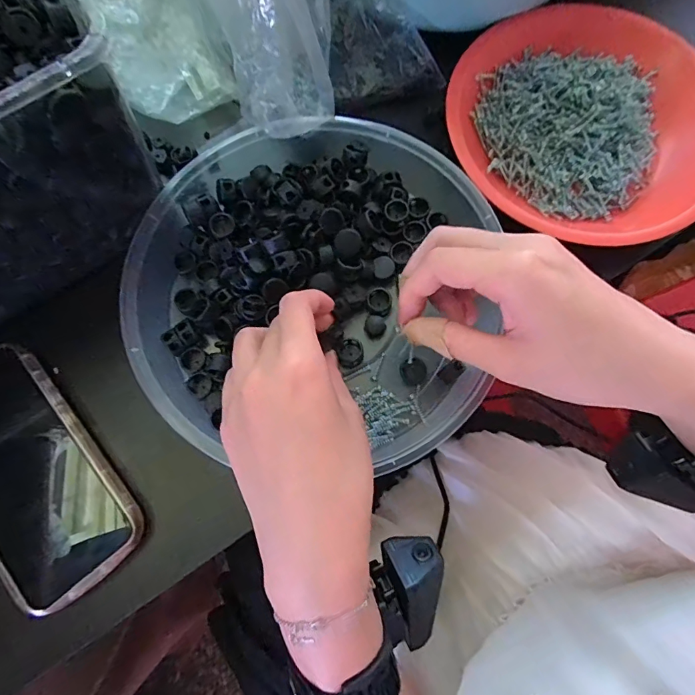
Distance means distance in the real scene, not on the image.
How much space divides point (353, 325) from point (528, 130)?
0.616 ft

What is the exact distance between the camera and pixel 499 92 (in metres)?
0.329

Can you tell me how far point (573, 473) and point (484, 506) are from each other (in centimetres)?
8.3

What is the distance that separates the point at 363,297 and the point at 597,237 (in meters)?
0.157

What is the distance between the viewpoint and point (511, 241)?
20.6 cm

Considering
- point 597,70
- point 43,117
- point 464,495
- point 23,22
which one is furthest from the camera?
point 464,495

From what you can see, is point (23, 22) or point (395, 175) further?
point (395, 175)

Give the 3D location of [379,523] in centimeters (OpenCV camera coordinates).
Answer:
(3.3, 17.7, 44.8)

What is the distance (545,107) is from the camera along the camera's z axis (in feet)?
1.040

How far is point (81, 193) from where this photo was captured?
24.8 cm

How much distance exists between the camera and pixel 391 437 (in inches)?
10.87

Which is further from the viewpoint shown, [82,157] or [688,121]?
[688,121]

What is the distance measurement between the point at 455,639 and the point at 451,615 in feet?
0.071

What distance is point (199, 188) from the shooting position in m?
0.329

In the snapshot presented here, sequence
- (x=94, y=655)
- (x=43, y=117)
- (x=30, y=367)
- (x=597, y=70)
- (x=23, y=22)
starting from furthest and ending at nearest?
(x=94, y=655)
(x=597, y=70)
(x=30, y=367)
(x=23, y=22)
(x=43, y=117)

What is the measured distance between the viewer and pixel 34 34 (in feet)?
0.731

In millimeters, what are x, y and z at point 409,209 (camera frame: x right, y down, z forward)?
(45, -99, 319)

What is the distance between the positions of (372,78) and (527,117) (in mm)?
118

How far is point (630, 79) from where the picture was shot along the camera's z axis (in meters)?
0.304

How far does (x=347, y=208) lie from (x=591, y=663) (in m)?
0.281

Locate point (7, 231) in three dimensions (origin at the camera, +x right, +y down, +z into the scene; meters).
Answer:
(-0.185, -0.063, 0.241)

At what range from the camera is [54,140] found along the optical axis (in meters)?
0.210

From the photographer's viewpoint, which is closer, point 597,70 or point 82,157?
point 82,157
